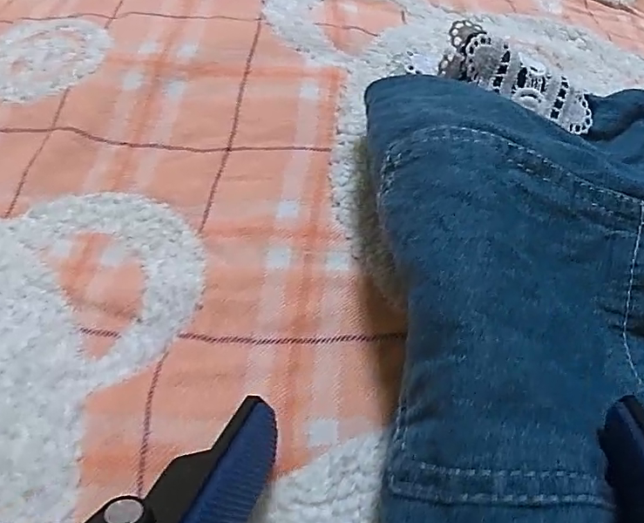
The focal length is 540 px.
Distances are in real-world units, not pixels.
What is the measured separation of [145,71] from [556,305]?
18.7cm

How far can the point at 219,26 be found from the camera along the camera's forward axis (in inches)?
9.24

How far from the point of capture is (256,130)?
201mm

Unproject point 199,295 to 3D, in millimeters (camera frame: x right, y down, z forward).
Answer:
(-37, 10, 160)

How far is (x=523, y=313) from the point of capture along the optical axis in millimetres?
105

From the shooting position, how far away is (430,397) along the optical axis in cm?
9.8

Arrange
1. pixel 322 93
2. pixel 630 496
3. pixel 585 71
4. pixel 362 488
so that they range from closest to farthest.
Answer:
pixel 630 496, pixel 362 488, pixel 322 93, pixel 585 71

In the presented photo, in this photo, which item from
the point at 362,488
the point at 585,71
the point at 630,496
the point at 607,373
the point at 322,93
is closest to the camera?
the point at 630,496

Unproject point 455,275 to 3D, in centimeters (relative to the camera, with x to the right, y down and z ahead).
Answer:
(2.8, 0.3, 10.9)

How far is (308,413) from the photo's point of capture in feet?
0.46

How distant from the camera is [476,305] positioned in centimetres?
10.4

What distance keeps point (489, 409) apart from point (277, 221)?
0.10 m

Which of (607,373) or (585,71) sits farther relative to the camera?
(585,71)

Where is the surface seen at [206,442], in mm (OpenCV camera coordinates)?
(-31, 46, 133)

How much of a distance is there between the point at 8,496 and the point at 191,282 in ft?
0.28

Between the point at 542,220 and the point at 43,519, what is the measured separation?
151 mm

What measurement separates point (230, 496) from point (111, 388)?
6.3 cm

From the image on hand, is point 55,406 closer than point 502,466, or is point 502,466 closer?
point 502,466

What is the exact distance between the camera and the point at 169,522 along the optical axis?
2.94 inches

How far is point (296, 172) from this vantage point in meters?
0.19

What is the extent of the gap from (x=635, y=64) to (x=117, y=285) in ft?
1.04

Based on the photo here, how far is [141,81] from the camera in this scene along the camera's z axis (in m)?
0.21
